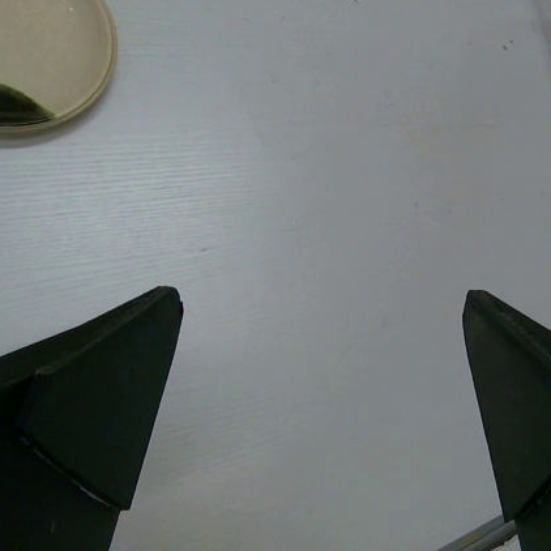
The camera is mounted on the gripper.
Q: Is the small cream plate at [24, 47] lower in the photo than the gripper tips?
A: No.
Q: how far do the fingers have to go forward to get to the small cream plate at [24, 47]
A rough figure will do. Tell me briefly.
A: The axial distance from the jaws to the small cream plate at [24, 47] is 261 mm.
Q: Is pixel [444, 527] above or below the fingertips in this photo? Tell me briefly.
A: In the photo, pixel [444, 527] is below the fingertips.
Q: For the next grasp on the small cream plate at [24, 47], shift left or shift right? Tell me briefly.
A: With the gripper as reference, the small cream plate at [24, 47] sits to the left.
